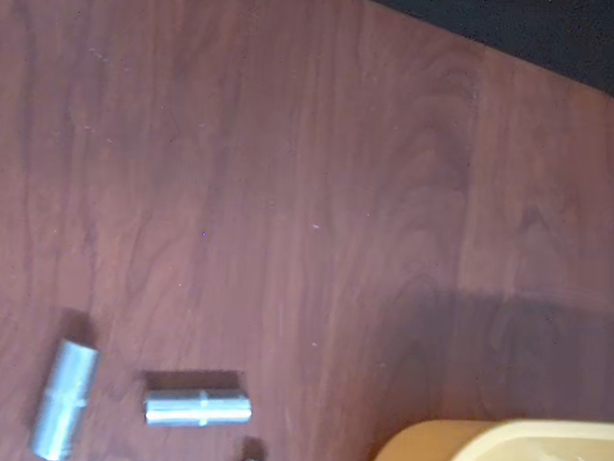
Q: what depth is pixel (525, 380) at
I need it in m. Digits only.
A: 0.321
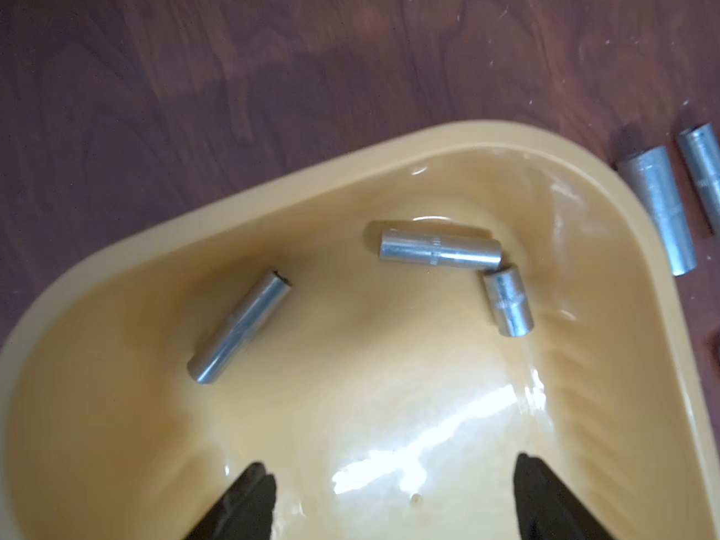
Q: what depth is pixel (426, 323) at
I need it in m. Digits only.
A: 0.150
